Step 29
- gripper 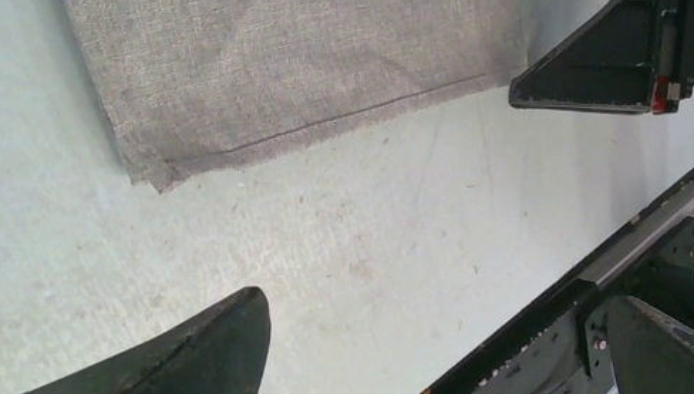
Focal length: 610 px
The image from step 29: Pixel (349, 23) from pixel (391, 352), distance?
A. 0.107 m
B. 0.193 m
B. 0.193 m
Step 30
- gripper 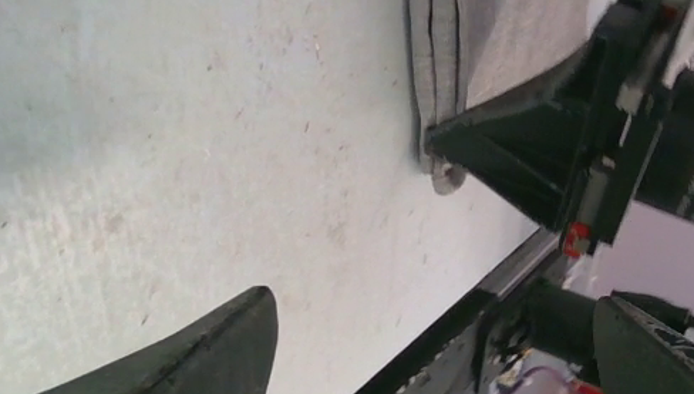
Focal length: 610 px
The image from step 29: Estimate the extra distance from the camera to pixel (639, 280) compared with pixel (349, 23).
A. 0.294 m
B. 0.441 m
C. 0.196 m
C. 0.196 m
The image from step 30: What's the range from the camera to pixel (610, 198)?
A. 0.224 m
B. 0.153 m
A. 0.224 m
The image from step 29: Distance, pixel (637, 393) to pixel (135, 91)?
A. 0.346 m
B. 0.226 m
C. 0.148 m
B. 0.226 m
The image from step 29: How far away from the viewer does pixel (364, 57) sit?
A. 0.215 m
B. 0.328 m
B. 0.328 m
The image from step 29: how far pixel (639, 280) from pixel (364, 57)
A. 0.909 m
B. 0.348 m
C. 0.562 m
B. 0.348 m
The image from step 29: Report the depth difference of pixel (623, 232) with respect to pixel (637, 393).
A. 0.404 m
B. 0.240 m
A. 0.404 m
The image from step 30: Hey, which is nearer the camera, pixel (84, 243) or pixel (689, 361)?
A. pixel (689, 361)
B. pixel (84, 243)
A. pixel (689, 361)
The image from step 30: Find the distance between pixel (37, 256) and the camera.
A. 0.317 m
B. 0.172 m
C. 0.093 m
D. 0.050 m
B. 0.172 m
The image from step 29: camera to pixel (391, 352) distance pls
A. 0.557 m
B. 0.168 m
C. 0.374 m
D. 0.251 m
C. 0.374 m
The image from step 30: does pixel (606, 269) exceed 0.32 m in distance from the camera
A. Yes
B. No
A. Yes
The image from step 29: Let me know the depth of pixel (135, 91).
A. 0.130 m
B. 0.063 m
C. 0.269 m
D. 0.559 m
C. 0.269 m
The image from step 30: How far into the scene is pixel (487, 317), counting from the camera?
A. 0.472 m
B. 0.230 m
A. 0.472 m
